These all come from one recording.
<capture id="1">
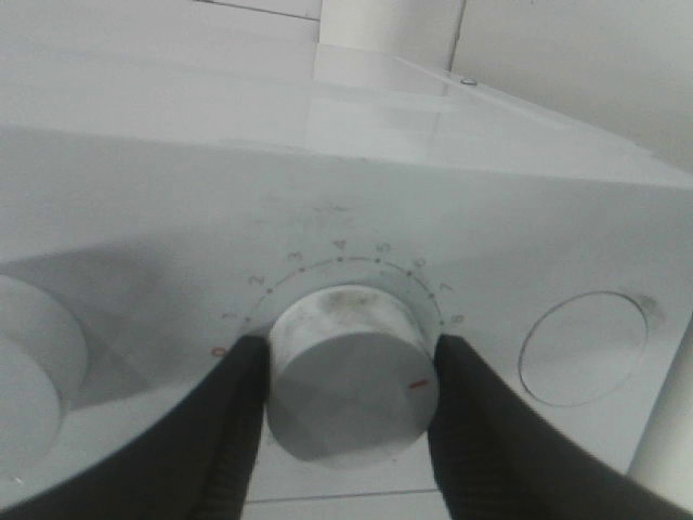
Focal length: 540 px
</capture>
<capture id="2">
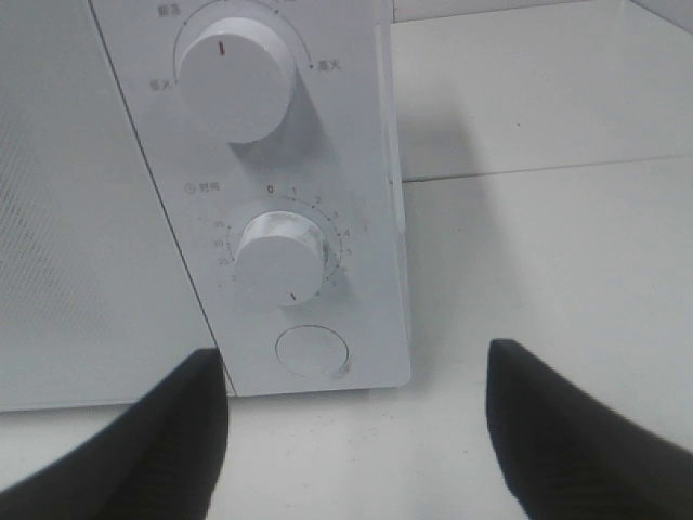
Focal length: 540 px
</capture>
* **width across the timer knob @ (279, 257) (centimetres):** 3.4
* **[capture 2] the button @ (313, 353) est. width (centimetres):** 3.4
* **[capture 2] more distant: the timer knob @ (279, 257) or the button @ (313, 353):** button
